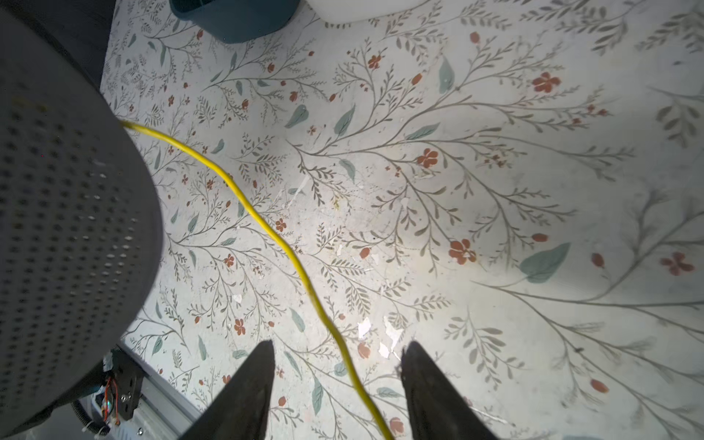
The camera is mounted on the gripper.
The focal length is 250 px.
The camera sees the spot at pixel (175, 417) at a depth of 32.6 cm.
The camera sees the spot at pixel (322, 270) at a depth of 24.5 cm.
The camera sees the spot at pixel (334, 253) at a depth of 24.0 cm.
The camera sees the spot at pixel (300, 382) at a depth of 24.4 cm.
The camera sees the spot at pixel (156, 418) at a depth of 34.2 cm.
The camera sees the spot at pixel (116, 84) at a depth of 49.3 cm.
